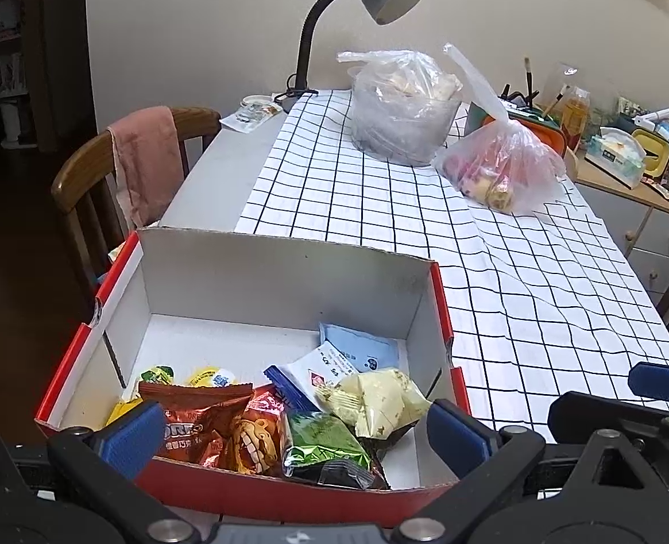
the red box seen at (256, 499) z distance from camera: 243 millimeters
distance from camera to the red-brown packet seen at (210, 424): 288 millimeters
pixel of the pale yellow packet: (382, 398)
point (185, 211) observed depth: 595 millimeters
